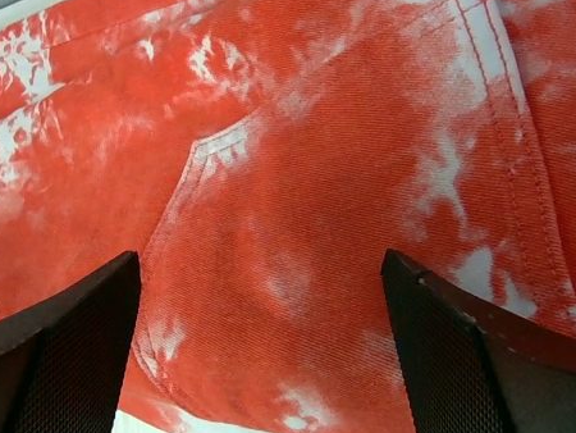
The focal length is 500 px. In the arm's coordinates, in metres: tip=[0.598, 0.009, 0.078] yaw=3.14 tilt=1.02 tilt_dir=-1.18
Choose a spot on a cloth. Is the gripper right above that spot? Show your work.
Cloth: pixel (429, 72)
Going straight down, the gripper lands at: (294, 259)
Error right in the image: about 0.044 m
Error up in the image: about 0.057 m
Image right, in the arm's axes = (cos(yaw), sin(yaw)) = (cos(3.14), sin(3.14)) = (-1.000, 0.002)
Image up, in the arm's axes = (-sin(yaw), cos(yaw)) = (-0.002, -1.000)
Move = error right * image right + error up * image up = 0.044 * (-1.000, 0.002) + 0.057 * (-0.002, -1.000) = (-0.044, -0.057) m
New position = tip + move = (0.598, 0.009) + (-0.044, -0.057) = (0.554, -0.048) m
Length of the move = sqrt((-0.044)^2 + (-0.057)^2) = 0.072 m
Lined up (within 0.02 m)? 0.072 >= 0.02, so no
